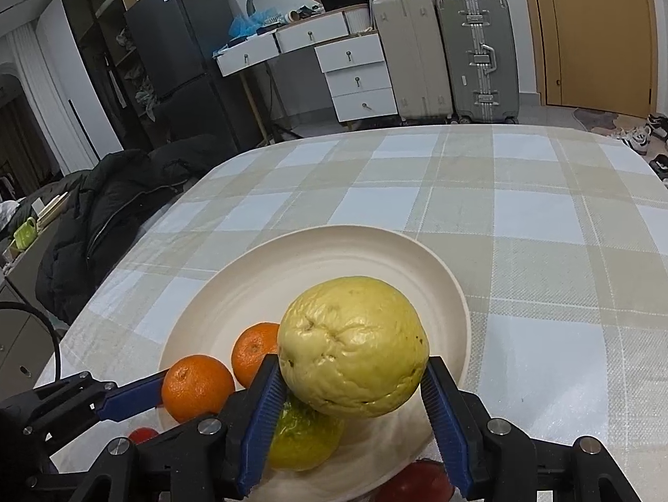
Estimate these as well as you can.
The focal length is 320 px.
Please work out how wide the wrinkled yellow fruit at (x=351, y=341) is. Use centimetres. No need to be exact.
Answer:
About 5 cm.
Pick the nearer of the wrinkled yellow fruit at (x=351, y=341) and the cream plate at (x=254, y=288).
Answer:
The wrinkled yellow fruit.
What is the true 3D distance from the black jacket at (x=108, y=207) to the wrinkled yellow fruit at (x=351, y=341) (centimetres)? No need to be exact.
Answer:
About 90 cm.
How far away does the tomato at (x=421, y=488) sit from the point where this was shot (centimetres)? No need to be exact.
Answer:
About 12 cm.
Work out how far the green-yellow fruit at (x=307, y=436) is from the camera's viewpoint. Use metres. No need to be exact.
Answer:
About 0.13 m.
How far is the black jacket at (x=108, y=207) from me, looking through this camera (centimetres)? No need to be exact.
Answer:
About 67 cm.
